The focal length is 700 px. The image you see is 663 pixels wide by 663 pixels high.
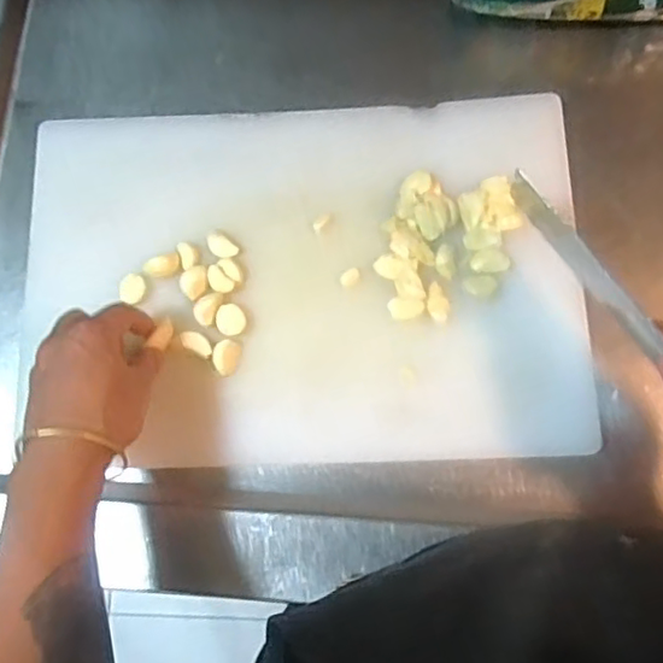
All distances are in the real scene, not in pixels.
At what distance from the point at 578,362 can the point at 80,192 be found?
439mm

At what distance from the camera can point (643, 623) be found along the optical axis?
0.26 meters

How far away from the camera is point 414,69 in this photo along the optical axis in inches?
25.28

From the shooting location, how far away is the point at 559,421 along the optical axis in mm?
535

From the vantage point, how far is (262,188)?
59.6cm

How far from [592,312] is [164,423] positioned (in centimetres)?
34.7

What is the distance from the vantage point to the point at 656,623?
0.852ft

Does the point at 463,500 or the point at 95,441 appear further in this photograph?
the point at 463,500

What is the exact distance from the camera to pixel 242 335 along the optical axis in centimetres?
56.1

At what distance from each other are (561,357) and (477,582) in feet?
0.90

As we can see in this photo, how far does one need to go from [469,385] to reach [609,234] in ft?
0.60

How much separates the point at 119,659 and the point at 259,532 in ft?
0.47

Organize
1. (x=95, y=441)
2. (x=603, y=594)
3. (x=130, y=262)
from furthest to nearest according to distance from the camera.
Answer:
(x=130, y=262), (x=95, y=441), (x=603, y=594)

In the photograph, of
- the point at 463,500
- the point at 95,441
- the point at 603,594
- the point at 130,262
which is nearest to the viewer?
the point at 603,594

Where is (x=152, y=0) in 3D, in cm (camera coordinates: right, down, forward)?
(-16.8, -31.1, 66.1)

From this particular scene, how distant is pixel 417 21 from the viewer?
0.65 meters

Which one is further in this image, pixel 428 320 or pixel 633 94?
pixel 633 94

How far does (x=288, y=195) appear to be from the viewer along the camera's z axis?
23.33 inches

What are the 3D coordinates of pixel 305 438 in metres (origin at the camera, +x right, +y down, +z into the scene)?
(-0.020, 0.084, 0.553)

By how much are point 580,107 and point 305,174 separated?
0.25m

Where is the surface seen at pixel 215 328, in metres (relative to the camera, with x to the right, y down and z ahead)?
(-0.093, -0.002, 0.560)

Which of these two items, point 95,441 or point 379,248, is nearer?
point 95,441

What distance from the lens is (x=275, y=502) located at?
0.55 m
